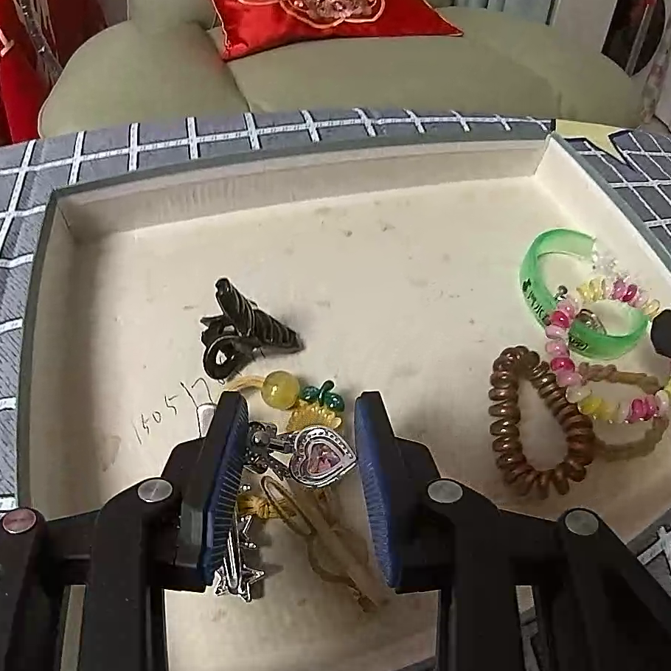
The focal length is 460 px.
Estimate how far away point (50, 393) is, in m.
0.141
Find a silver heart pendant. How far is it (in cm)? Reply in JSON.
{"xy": [323, 458], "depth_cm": 13.4}
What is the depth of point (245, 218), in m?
0.223
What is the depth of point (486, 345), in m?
0.180
